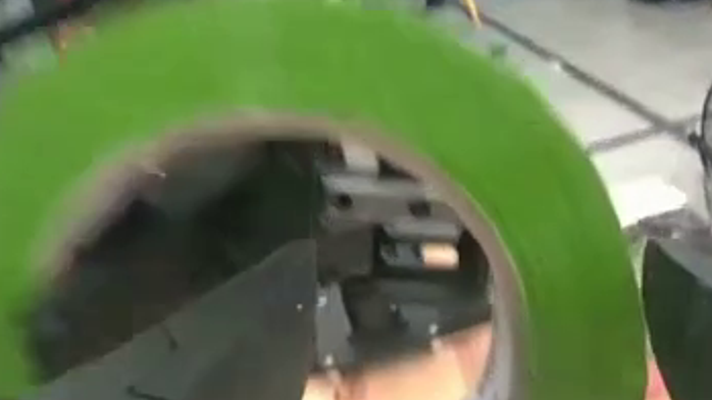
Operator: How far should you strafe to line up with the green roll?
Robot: Left by 4.0 centimetres
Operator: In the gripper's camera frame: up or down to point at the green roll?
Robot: Up
